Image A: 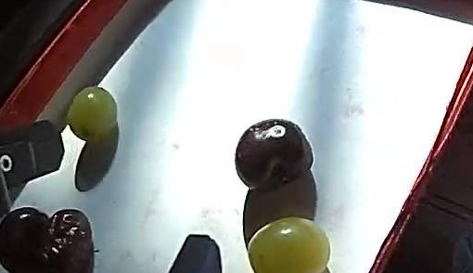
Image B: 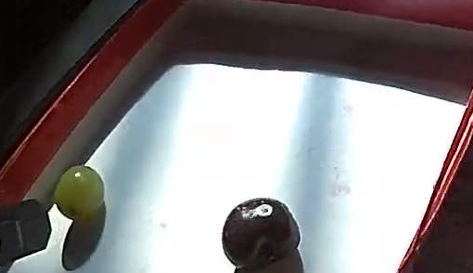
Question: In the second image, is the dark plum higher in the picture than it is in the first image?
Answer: no

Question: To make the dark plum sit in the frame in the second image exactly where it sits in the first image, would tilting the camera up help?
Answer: no

